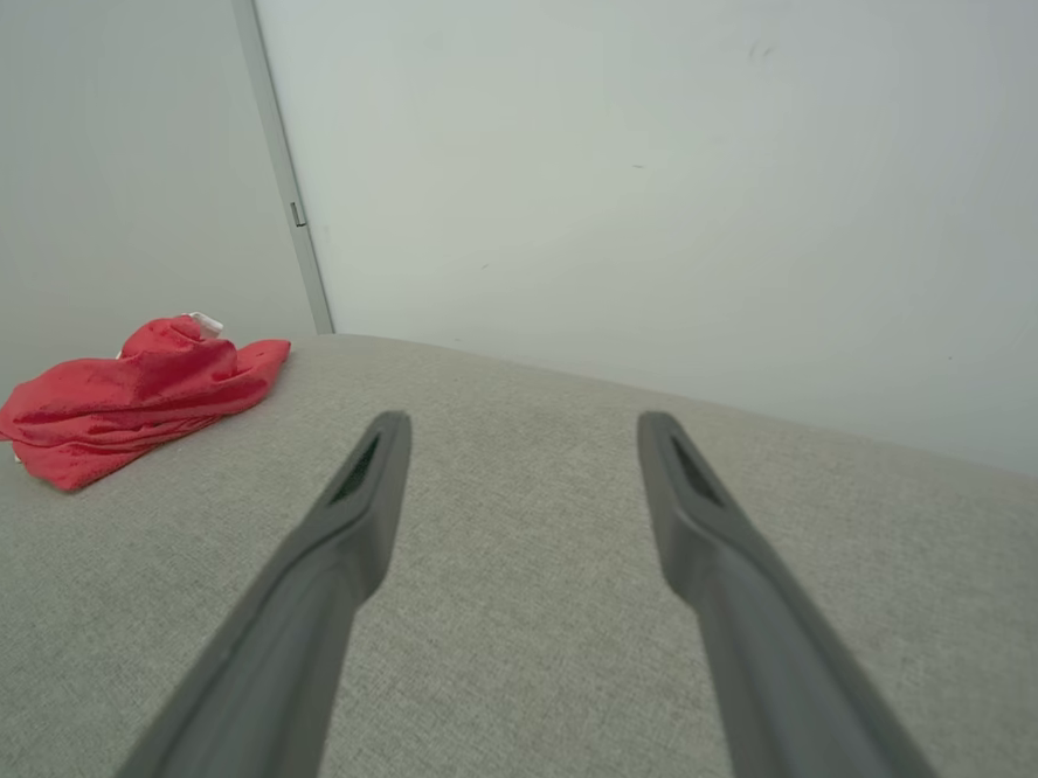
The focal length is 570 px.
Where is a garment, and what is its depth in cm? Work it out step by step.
Pixel: (132, 402)
Opposite edges: (123, 350), (166, 442)
Span in pixels = √((166 - 123)² + (442 - 350)²) = 102 px
Real span ≈ 7.3 cm
Distance from the camera = focal length × real span / span in pixels = 570 × 7.3 / 102 = 40.8 cm
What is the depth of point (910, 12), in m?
0.399
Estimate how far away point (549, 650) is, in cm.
23.7
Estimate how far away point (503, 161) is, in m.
0.650
